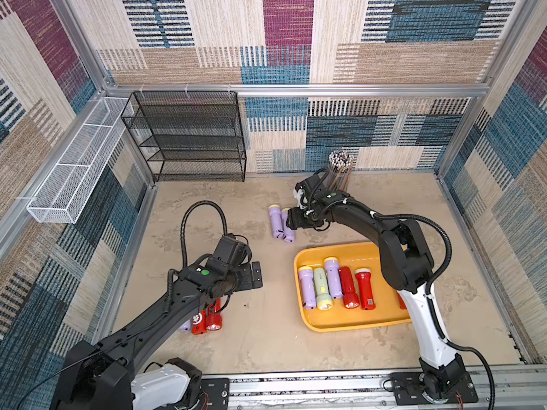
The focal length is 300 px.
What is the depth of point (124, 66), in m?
0.906
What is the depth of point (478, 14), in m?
0.812
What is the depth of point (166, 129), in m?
1.086
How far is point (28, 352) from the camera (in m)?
0.668
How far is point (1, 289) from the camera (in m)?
0.611
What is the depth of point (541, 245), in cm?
78.7
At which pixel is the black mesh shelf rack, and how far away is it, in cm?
(182, 133), 111.0 cm
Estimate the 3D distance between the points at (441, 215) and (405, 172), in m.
0.238
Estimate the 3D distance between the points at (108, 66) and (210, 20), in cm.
35.3
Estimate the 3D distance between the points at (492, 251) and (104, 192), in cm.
125.5
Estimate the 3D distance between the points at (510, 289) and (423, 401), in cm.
43.8
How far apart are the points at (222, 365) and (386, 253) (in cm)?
52.8
